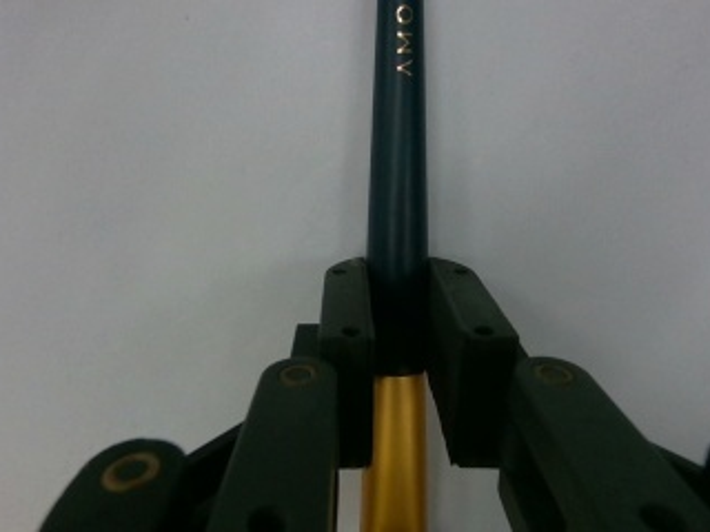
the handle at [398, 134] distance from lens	9cm.
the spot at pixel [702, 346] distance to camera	11cm.
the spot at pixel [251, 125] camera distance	10cm.
